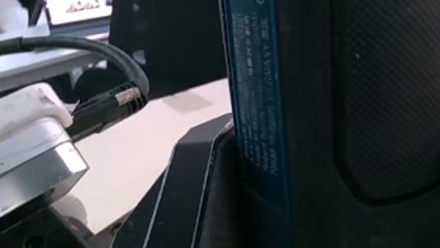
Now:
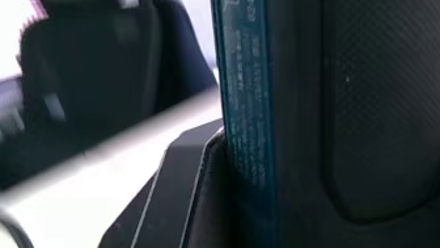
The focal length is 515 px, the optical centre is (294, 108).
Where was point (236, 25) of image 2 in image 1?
on the gripper
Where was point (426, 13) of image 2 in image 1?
on the gripper
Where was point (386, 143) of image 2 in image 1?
on the gripper
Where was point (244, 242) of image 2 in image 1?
on the gripper
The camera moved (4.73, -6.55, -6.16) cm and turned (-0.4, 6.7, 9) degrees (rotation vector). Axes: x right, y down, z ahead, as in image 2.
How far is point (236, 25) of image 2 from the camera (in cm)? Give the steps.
Match in image 1: it moves with the camera, so can't triangulate
Depth by eye ≈ 6.8 cm
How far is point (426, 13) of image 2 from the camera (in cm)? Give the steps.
Match in image 1: it moves with the camera, so can't triangulate
Depth by eye ≈ 6.7 cm
